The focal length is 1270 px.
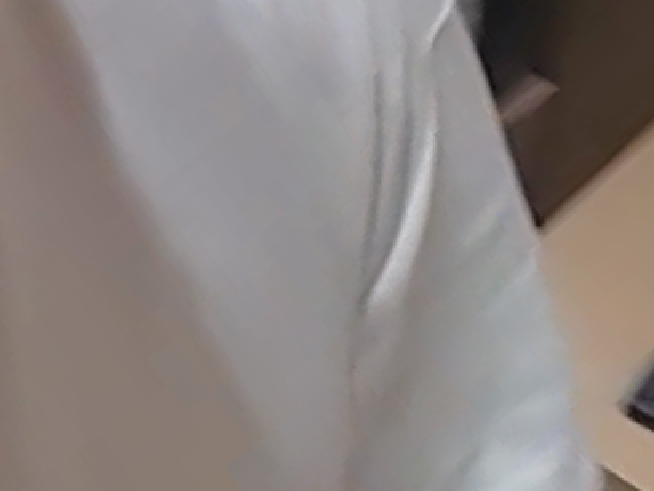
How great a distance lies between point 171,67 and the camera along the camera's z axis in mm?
260

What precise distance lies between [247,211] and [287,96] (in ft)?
0.086

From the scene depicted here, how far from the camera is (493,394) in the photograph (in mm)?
412

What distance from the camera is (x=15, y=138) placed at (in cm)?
23.7

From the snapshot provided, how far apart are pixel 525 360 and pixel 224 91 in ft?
0.606

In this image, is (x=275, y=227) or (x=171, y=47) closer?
(x=171, y=47)

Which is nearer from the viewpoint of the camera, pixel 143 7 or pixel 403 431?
pixel 143 7

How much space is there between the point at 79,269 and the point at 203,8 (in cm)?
5.9

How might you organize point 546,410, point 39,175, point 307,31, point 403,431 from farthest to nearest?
1. point 546,410
2. point 403,431
3. point 307,31
4. point 39,175

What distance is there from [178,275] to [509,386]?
17.5cm

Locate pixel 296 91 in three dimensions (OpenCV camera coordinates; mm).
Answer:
(-7, -33, 279)

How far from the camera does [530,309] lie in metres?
0.409

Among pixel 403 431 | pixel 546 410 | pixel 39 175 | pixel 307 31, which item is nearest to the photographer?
pixel 39 175

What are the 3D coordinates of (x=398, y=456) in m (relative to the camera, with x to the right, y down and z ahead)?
(0.022, 0.065, 0.391)

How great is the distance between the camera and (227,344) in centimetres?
28.6

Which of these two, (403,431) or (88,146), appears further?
(403,431)

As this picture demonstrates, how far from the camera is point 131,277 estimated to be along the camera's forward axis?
0.262 m

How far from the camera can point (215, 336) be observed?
11.10 inches

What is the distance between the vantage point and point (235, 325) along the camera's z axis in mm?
286

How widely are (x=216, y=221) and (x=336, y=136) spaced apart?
0.037m

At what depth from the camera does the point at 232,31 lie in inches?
10.47

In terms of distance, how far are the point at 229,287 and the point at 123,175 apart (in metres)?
0.039

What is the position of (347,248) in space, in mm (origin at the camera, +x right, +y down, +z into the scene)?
(5, 1, 312)
